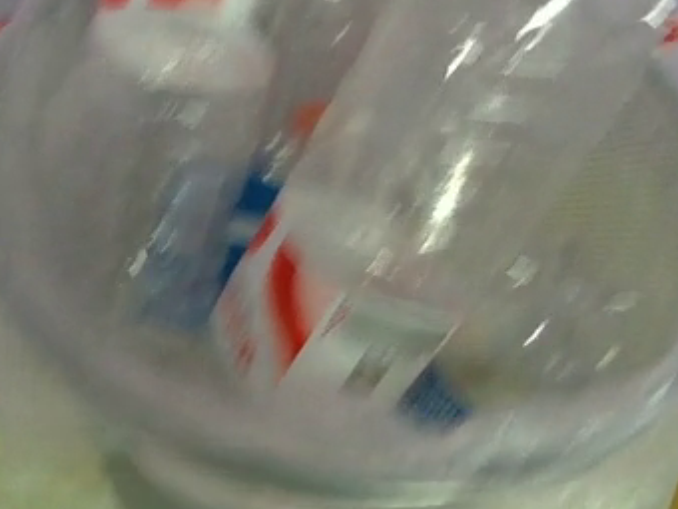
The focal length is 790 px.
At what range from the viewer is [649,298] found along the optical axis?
0.825 feet

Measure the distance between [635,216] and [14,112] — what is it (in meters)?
0.21

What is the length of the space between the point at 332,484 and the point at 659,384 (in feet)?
0.30

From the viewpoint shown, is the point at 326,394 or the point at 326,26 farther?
the point at 326,26

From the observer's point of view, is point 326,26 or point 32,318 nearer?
point 32,318

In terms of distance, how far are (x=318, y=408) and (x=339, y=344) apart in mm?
19

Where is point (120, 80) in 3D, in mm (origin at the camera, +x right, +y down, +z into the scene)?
(-78, -62, 272)

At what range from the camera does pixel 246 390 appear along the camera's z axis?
0.23 metres

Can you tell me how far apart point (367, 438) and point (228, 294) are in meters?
0.07

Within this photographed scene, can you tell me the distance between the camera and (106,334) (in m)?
0.21

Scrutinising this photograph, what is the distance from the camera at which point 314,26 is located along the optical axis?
41.4 cm

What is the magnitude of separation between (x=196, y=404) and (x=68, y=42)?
153 mm

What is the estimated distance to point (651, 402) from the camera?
0.22 meters

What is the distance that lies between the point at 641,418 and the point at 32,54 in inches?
8.90

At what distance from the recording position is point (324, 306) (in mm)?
222

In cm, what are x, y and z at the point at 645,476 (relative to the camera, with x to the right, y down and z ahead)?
(8.0, 5.8, 21.7)

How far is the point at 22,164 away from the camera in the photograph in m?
0.23

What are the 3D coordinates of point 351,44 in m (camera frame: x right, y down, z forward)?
(0.007, -0.113, 0.421)

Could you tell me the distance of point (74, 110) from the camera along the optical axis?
10.68 inches

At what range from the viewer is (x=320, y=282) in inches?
8.81
